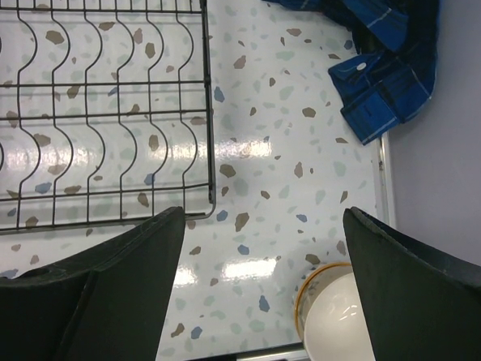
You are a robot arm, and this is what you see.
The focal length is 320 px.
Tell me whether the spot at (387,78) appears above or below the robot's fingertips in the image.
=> Above
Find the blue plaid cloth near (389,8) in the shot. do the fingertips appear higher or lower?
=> Lower
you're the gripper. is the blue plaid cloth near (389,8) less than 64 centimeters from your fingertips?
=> Yep
